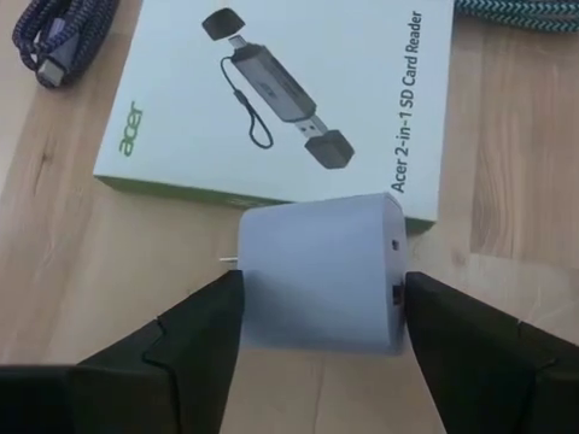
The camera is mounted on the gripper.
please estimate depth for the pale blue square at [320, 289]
9.9 centimeters

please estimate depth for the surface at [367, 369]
12.5 centimeters

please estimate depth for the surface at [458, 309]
8.0 centimeters

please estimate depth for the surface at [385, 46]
13.2 centimeters

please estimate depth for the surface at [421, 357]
9.4 centimeters

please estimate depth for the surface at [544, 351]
6.3 centimeters

